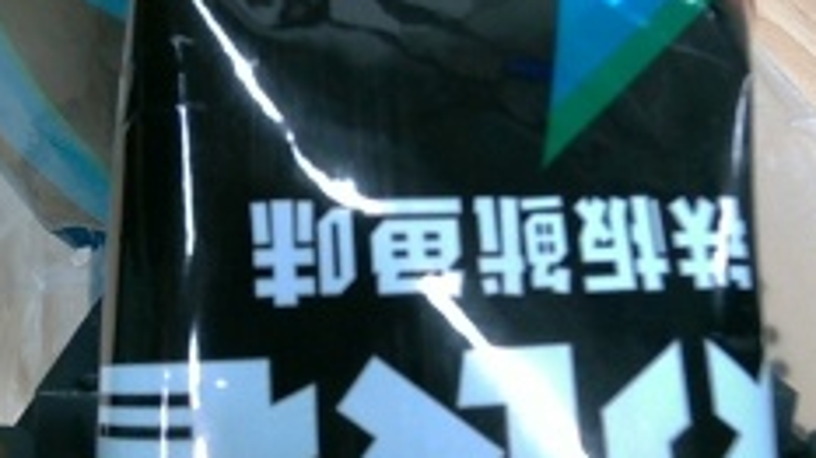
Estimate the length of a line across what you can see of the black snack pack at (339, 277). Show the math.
True size ≈ 5.3 cm
Endpoints: (115, 285), (755, 263)
Size in the image = √((755 - 115)² + (285 - 263)²) = 640 px
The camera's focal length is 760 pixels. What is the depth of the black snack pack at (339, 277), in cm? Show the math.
Distance from the camera = focal length × true size / size in the image = 760 × 5.3 / 640 = 6.3 cm
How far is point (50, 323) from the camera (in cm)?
22.8
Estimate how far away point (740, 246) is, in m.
0.063
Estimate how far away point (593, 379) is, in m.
0.061
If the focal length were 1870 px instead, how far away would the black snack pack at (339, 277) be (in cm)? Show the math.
Distance from the camera = focal length × true size / size in the image = 1870 × 5.3 / 640 = 15.5 cm
